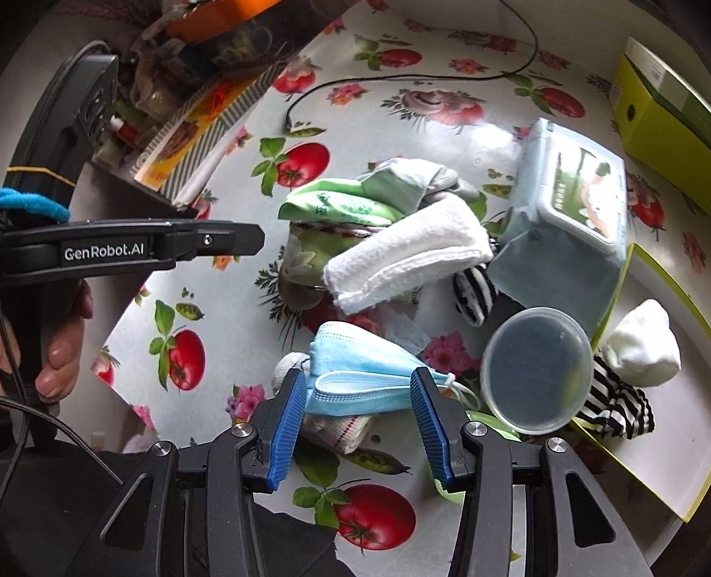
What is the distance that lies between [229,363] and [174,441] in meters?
0.134

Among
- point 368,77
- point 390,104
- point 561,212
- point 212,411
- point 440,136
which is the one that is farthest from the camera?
point 368,77

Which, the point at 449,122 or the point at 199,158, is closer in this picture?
the point at 449,122

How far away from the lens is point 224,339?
254 mm

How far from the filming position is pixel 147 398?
0.866ft

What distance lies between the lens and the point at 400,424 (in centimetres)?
18.9

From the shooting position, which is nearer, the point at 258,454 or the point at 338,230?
the point at 258,454

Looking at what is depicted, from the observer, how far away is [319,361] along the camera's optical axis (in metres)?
0.156

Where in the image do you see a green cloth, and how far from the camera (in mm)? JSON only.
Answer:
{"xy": [339, 207], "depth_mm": 191}

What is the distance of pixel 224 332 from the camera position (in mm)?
257

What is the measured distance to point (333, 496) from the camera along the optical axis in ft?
0.600

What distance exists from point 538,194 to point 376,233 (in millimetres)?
116

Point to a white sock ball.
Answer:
(641, 349)

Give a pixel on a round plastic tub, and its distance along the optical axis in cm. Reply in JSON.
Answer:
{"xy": [535, 371], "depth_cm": 12.7}

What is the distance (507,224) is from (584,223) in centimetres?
5.7

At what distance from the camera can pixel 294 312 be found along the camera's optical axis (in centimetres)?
24.1

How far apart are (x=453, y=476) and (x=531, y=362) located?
0.322ft

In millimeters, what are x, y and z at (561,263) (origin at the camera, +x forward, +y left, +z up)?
(145, -132, 18)

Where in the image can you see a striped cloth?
(618, 399)

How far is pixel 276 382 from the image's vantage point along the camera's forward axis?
18.8cm

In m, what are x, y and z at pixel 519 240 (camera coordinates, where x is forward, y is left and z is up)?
(0.157, -0.105, 0.032)

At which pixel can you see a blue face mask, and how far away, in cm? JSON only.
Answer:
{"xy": [357, 371], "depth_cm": 15.3}

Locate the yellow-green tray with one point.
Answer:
[668,403]
